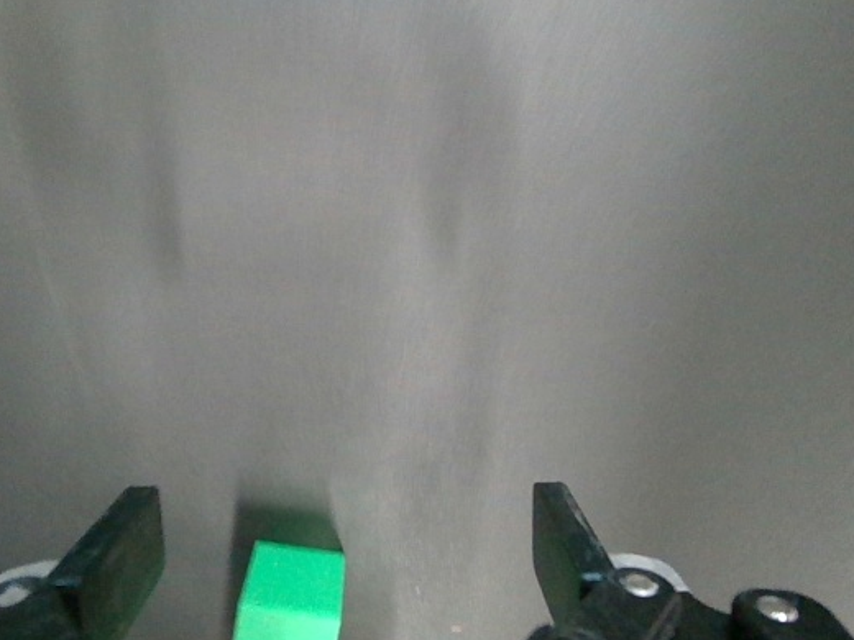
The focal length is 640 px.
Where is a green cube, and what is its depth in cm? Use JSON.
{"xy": [291, 603], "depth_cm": 22.4}
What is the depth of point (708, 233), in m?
0.224
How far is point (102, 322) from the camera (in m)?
0.225
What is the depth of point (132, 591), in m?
0.134
